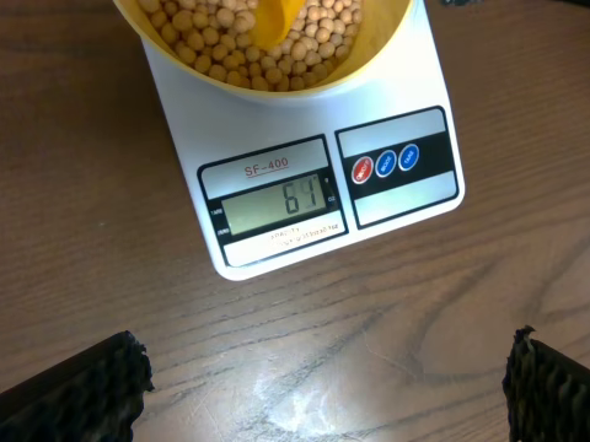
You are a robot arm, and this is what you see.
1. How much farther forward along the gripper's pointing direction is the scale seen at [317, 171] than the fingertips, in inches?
5.2 in.
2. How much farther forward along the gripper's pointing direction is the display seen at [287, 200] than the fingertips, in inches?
4.8 in.
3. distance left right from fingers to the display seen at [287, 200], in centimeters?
Left 2.2 cm.
